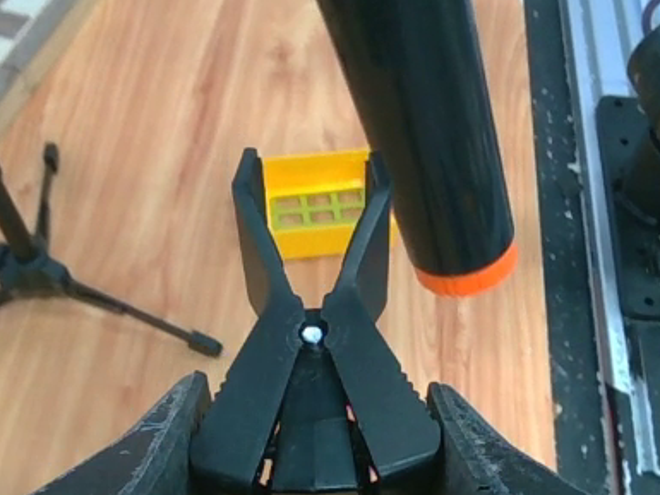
Distance of the surface at (x=290, y=43) relative to the surface at (x=419, y=268)?
Answer: ~17.6in
which is nearer, the surface at (x=628, y=257) or the surface at (x=419, y=268)
Answer: the surface at (x=419, y=268)
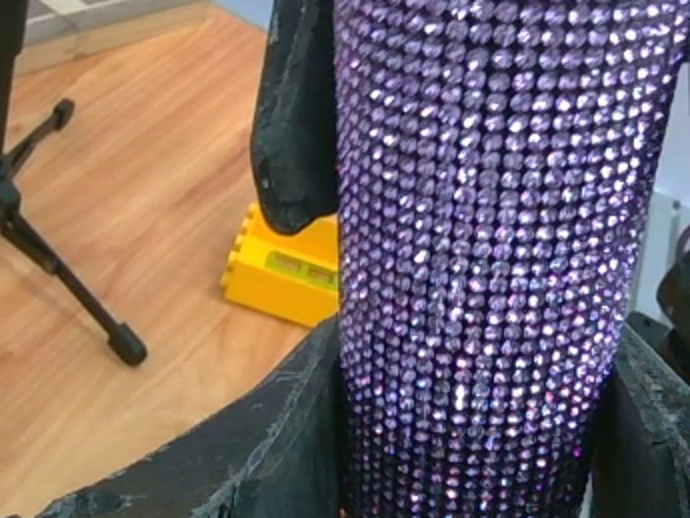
Distance of the surface at (x=289, y=37) relative to the surface at (x=431, y=327)?
Answer: ~1.6in
which is nearer, the surface at (x=145, y=391) or the surface at (x=431, y=327)
Answer: the surface at (x=431, y=327)
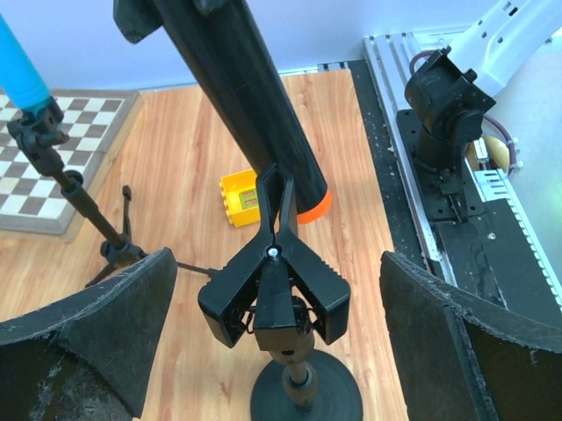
Distance of the surface at (x=65, y=267) relative to the surface at (x=558, y=198)?
Answer: ~25.3in
which is nearer, the surface at (x=558, y=198) or the surface at (x=36, y=46)
Answer: the surface at (x=558, y=198)
